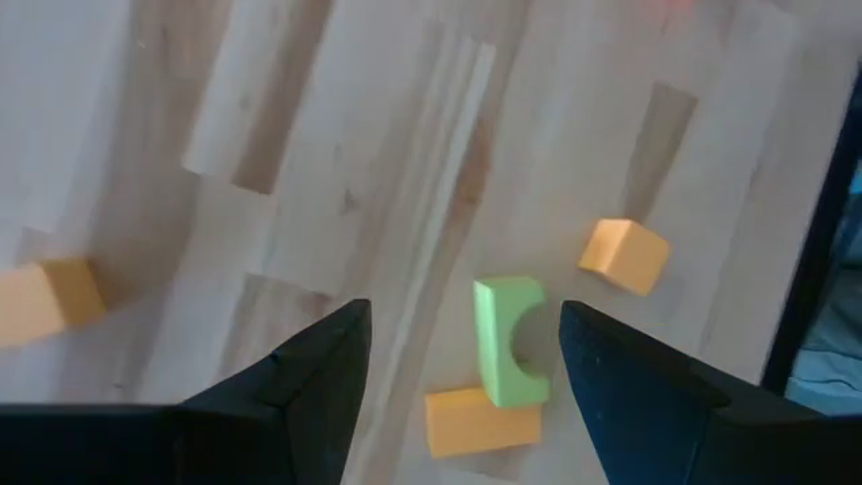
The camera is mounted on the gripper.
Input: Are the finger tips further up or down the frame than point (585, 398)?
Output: Up.
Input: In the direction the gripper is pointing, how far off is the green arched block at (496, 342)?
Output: 3.3in.
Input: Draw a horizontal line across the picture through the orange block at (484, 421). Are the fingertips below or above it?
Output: Above.
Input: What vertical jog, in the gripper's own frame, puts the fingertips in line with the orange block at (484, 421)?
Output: Down by 4.4in.
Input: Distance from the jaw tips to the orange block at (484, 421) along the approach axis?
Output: 3.5in.
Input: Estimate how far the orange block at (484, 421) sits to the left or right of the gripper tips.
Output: Right by 0.6in.
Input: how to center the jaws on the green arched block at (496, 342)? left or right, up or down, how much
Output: Right by 0.8in, down by 2.4in.
